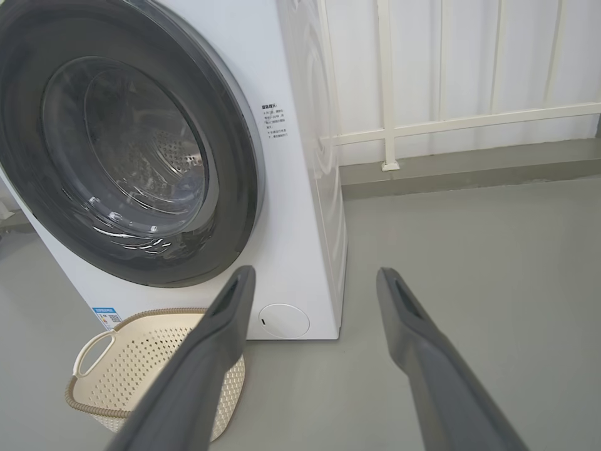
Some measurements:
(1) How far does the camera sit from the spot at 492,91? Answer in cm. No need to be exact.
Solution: I'd say 107 cm.
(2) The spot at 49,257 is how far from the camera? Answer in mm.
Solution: The spot at 49,257 sits about 1270 mm away.
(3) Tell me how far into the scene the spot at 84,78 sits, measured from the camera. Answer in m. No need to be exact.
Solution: 0.46 m or so.
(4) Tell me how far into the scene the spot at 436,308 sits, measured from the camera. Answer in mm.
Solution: About 661 mm from the camera.
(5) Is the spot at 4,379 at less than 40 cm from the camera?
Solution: No.
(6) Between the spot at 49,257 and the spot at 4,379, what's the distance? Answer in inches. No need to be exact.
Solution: 26 in or so.
